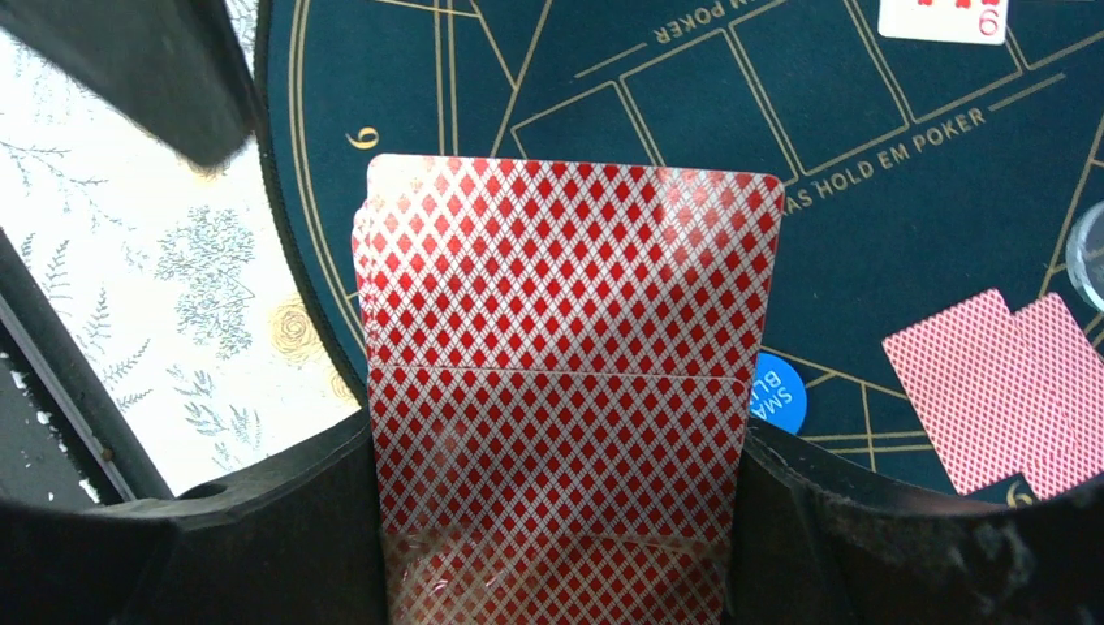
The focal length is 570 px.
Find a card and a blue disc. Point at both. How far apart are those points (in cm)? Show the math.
Card: pixel (971, 380), depth: about 28.4 cm
Blue disc: pixel (780, 402), depth: about 28.5 cm
Gap in the image plane: about 9.9 cm
Depth gap = 28.5 - 28.4 = 0.1 cm
Total distance = sqrt(gap in the image plane^2 + depth gap^2) = sqrt(9.9^2 + 0.1^2) = 9.9 cm
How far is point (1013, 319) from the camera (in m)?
0.28
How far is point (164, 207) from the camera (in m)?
0.31
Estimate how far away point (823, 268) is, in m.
0.29
